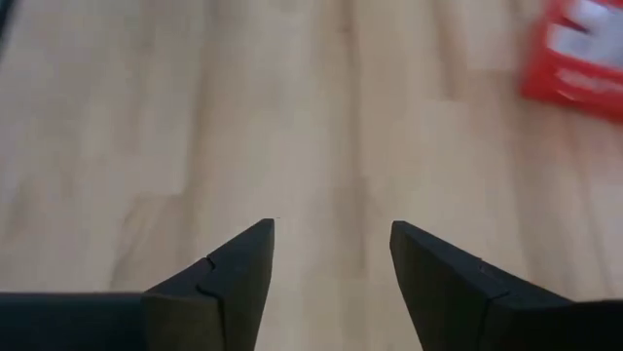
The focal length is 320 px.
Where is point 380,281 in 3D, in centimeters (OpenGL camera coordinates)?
(4.9, -7.2, -21.7)

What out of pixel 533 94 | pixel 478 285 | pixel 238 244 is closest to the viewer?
pixel 478 285

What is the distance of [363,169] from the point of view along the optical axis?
24.1 centimetres

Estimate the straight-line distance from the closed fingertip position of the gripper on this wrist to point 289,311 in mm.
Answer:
130

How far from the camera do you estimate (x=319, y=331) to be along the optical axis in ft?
0.688

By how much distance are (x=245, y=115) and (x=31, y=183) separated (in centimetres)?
18.1

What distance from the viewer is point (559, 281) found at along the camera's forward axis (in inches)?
8.31

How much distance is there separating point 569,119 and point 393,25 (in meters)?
0.160

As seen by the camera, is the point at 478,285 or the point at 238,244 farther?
the point at 238,244

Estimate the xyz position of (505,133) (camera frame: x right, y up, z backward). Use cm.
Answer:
(15.3, 3.4, -24.4)

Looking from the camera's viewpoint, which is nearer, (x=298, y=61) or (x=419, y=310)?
(x=419, y=310)

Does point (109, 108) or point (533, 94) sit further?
point (109, 108)

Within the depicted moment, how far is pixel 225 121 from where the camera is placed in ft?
0.850

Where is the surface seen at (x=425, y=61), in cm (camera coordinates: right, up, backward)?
(9.9, 9.7, -26.6)

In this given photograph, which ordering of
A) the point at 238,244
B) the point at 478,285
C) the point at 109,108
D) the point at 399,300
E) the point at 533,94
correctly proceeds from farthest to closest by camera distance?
the point at 109,108
the point at 533,94
the point at 399,300
the point at 238,244
the point at 478,285

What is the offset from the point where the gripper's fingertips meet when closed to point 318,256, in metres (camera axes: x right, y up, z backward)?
(-0.003, -0.038, -0.115)

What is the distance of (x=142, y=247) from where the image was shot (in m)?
0.232

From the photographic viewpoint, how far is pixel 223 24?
0.945 feet

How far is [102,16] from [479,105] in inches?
13.81

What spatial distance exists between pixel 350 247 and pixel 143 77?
228 mm

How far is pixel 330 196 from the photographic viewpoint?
23.6cm

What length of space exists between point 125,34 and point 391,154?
0.266m

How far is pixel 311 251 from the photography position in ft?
0.740

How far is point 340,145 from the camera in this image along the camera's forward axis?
0.813 feet

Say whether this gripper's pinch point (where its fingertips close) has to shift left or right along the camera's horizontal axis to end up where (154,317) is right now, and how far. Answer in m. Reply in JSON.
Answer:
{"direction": "left", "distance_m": 0.029}

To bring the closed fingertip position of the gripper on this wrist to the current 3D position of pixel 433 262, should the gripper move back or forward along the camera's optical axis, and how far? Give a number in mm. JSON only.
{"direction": "back", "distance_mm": 33}

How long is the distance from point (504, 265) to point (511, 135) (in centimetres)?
10.0
